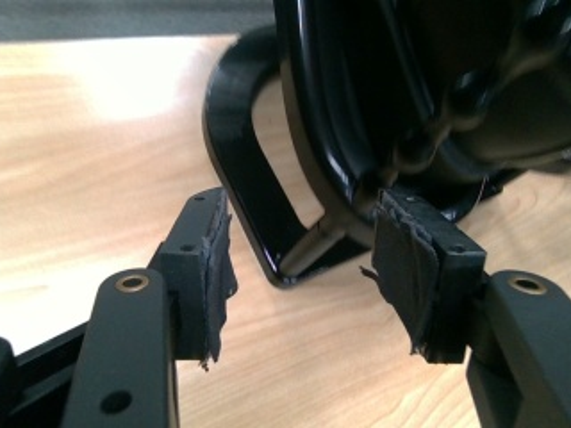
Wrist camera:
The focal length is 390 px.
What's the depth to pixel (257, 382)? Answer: 234 mm
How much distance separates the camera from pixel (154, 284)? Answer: 71 mm
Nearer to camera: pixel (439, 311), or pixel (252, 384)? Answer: pixel (439, 311)
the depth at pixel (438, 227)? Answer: 86 mm
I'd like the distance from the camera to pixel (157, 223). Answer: 257 mm
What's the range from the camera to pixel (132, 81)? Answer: 303 mm
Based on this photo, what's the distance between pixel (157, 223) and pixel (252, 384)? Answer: 119 mm
